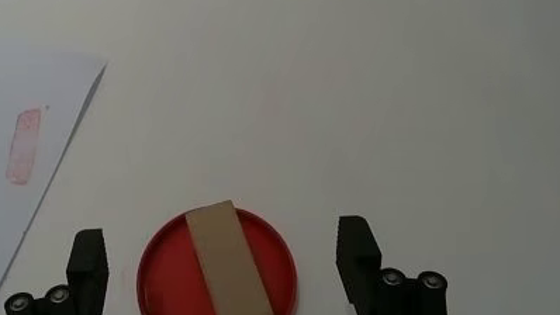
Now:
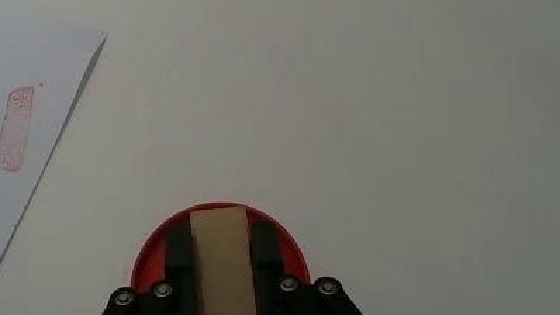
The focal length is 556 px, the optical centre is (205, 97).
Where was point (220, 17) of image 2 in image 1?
[210, 45]
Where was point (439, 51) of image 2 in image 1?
[409, 74]
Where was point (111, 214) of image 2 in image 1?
[110, 223]
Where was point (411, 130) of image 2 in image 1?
[383, 146]
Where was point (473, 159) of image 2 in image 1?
[438, 172]
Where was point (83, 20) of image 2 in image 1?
[86, 48]
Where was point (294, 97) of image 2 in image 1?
[277, 117]
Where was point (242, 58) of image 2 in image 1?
[230, 82]
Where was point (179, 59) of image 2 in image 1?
[172, 83]
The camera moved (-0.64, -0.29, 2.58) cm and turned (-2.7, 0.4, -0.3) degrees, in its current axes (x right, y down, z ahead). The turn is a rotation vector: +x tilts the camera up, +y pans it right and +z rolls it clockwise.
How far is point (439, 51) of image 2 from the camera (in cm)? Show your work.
In image 1: (409, 74)
Lens distortion: small
Corrected for the turn = (409, 74) rotated by (2.7, -0.4, 0.3) degrees = (405, 49)
Shift in x = 405 - 439 = -34 px
Pixels from centre = 405 - 205 = 200 px
Depth = (focal length * move right - pixels from centre * move ahead) / shift = (556 * (-0.64) - 200 * 2.58) / (-34) = (-355.84 - 516) / (-34) = -871.84 / (-34) = 25.6 cm
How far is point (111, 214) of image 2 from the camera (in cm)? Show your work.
In image 1: (110, 223)
Lens distortion: small
Corrected for the turn = (110, 223) rotated by (2.7, -0.4, 0.3) degrees = (106, 195)
Shift in y = 195 - 214 = -19 px
Pixels from centre = 195 - 97 = 98 px
Depth = (focal length * move down - pixels from centre * move ahead) / shift = (556 * (-0.29) - 98 * 2.58) / (-19) = (-161.24 - 252.84) / (-19) = -414.08 / (-19) = 21.8 cm
